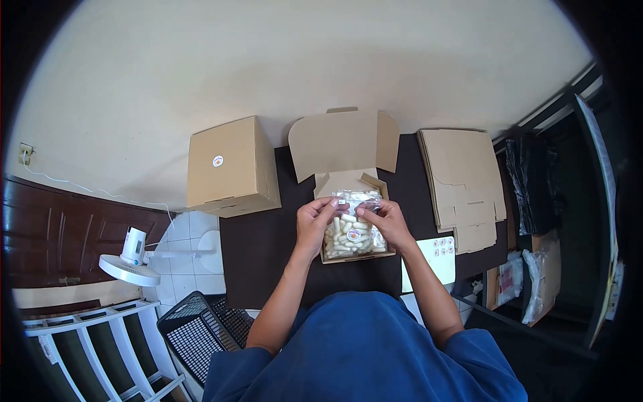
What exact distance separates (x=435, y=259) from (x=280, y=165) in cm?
59.9

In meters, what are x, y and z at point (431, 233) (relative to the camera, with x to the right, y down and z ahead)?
(0.375, 0.067, 0.598)

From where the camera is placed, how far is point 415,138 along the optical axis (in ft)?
2.07

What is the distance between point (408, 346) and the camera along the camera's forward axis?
235mm

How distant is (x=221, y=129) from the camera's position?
46.3cm

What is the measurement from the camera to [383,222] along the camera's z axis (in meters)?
0.38

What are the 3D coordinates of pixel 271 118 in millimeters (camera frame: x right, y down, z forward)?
(-122, -252, 501)

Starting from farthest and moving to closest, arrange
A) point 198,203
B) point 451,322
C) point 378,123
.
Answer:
point 378,123, point 198,203, point 451,322

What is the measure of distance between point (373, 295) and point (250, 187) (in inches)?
14.21

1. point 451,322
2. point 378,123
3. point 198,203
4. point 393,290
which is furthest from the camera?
point 393,290

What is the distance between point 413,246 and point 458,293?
3.923 ft

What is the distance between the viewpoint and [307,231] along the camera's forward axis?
1.272 ft

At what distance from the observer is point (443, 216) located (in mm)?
580

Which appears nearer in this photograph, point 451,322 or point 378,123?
point 451,322

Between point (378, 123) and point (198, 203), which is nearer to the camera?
point (198, 203)

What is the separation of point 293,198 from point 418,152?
1.497 ft

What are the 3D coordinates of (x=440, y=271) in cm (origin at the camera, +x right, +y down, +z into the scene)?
(41.1, 19.6, 58.1)

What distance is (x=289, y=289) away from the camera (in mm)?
382

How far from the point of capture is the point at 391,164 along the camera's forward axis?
1.925 ft

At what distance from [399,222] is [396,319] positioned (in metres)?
0.19

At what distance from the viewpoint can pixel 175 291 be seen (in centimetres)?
133.2

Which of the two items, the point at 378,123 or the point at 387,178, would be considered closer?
the point at 378,123

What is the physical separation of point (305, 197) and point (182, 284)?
55.77 inches
